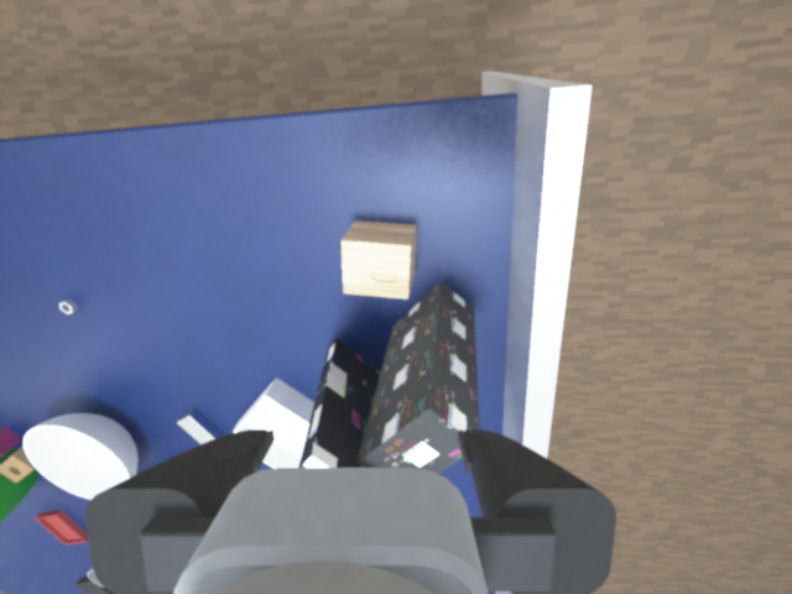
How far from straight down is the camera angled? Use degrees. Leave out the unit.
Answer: 30
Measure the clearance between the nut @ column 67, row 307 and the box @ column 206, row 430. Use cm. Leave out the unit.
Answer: 19.6
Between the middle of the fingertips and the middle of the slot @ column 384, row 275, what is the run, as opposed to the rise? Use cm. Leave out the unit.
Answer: 5.8
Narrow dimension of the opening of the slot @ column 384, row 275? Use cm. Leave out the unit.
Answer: 1.3
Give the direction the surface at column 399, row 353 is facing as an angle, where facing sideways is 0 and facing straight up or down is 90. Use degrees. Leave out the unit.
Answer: 0
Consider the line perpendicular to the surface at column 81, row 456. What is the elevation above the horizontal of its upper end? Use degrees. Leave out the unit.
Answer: 41
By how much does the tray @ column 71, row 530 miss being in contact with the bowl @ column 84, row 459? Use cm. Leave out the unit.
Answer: 22.4
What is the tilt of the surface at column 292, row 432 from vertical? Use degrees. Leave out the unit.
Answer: 90
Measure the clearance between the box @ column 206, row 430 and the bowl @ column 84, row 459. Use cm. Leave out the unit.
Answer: 8.5
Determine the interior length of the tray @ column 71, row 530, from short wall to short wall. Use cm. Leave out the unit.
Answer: 8.0
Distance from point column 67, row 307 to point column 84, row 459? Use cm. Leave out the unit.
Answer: 28.5
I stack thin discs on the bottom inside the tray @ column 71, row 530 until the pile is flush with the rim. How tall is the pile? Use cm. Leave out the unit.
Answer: 0.8
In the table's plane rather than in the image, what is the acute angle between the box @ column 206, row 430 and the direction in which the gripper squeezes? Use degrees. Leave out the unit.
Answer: 55
